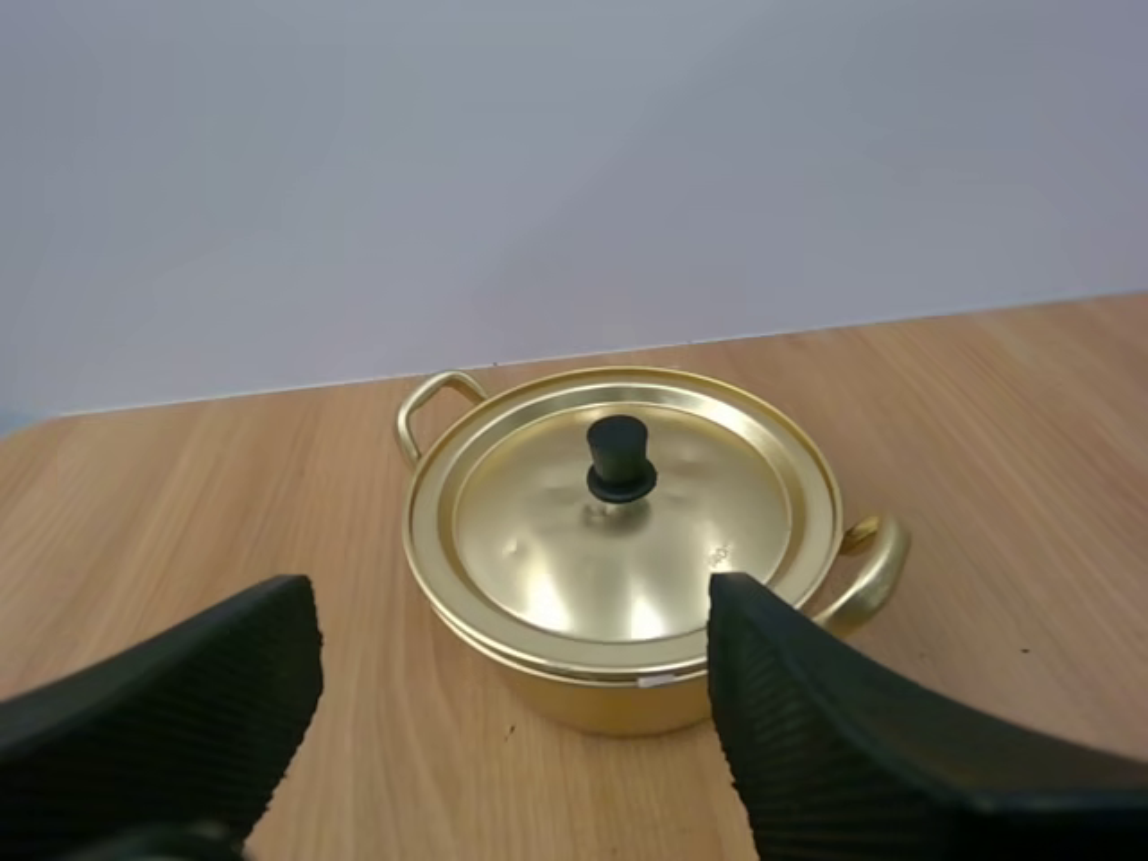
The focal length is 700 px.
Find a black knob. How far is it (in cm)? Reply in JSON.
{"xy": [619, 460], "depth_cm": 25.8}
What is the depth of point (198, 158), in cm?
38.9
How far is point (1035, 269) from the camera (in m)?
0.494
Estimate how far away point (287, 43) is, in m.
0.359
